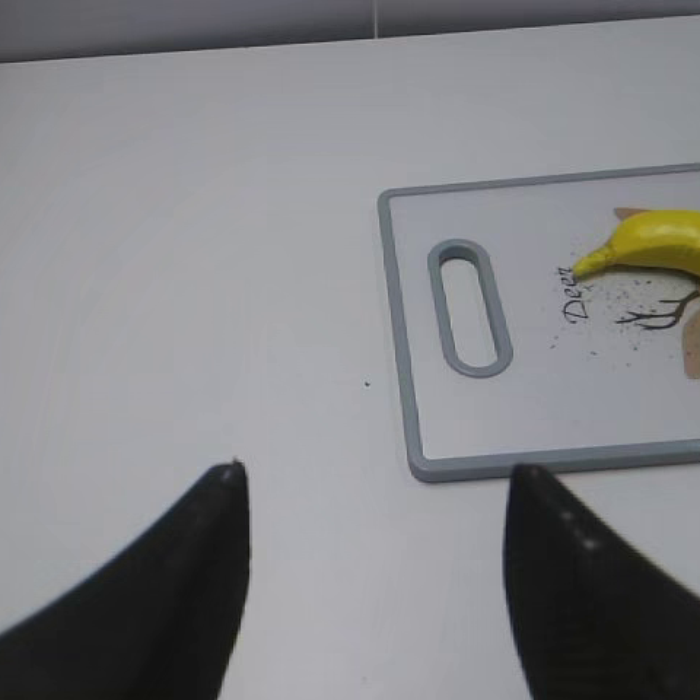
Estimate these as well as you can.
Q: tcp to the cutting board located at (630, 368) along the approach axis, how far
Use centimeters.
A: The cutting board located at (630, 368) is 27.1 cm ahead.
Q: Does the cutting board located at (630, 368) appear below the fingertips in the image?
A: No.
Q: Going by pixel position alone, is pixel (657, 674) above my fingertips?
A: No.
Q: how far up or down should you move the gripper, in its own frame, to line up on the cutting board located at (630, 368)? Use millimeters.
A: The up/down move of the end effector in its own frame that lines it up with the cutting board located at (630, 368) is 91 mm down.
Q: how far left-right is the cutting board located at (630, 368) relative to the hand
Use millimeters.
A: Just about 146 mm right.
